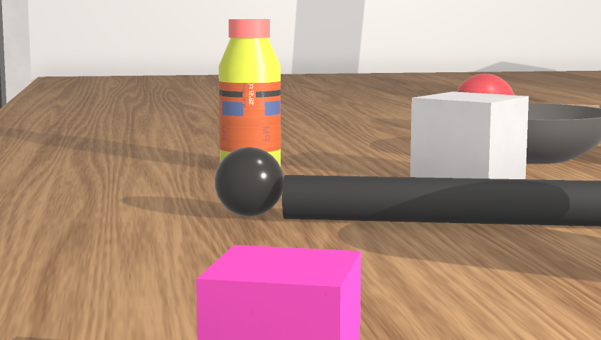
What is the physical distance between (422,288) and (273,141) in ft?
1.027

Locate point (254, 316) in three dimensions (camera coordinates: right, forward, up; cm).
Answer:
(-1.3, 29.1, -4.2)

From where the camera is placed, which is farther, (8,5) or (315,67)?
(8,5)

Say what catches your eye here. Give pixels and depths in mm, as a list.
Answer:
- bottle [249,90]: 716 mm
- block [469,136]: 656 mm

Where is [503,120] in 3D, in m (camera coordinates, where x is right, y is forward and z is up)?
(0.133, 0.662, 0.033)

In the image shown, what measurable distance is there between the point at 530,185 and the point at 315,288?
288 millimetres

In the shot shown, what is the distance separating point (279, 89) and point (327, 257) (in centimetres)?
42.5

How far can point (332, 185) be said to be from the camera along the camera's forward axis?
0.556m

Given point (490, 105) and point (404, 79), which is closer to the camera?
point (490, 105)

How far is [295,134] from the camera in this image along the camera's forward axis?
0.935 metres

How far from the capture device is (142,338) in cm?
36.9

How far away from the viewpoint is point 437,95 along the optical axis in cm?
69.6

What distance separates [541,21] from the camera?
5.851 ft

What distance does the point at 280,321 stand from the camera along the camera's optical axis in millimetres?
290

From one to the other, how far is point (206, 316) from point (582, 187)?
1.014 feet

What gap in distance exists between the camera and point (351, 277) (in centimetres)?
30.7

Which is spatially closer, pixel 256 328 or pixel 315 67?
pixel 256 328

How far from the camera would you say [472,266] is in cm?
47.1
